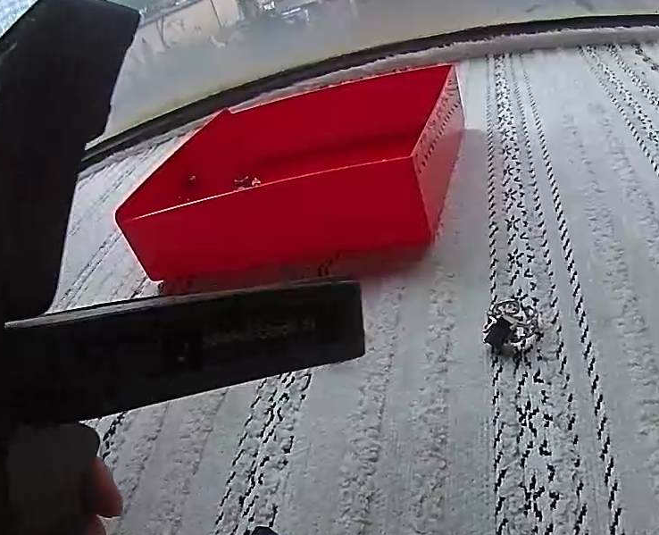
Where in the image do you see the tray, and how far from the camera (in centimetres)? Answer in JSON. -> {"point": [295, 213], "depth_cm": 30.3}
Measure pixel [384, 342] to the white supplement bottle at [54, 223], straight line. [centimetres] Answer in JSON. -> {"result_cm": null}
